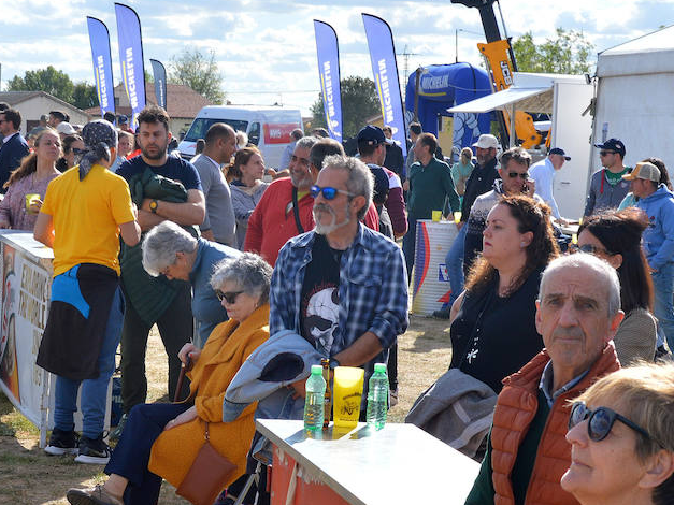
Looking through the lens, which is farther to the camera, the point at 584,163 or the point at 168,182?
the point at 584,163

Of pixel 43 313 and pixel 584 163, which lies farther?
pixel 584 163

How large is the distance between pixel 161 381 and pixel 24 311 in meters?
1.69

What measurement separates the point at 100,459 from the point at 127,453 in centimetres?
194

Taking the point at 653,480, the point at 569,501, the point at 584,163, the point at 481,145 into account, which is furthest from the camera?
the point at 584,163

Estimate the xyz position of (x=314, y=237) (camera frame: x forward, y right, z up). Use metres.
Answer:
(5.62, -0.10, 0.06)

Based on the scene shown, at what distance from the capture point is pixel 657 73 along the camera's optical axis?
15.6 meters

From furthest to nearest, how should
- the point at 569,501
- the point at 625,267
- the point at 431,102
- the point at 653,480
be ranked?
1. the point at 431,102
2. the point at 625,267
3. the point at 569,501
4. the point at 653,480

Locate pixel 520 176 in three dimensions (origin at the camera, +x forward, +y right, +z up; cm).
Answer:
(1036, 152, 62)

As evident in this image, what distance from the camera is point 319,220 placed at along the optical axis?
5.52 meters

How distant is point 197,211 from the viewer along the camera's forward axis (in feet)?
27.4

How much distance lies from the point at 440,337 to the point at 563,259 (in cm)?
995

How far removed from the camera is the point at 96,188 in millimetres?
7602

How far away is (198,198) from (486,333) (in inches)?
170

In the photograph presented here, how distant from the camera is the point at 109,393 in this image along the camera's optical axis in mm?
8082

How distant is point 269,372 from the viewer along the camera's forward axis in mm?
5471

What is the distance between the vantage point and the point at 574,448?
2303mm

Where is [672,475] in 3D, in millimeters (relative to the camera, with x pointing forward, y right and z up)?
(2197, 598, -398)

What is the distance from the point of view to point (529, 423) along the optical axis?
113 inches

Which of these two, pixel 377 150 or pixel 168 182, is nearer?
pixel 168 182

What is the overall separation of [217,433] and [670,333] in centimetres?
529

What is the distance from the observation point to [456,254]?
1284 centimetres

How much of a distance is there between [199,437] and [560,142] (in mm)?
16415
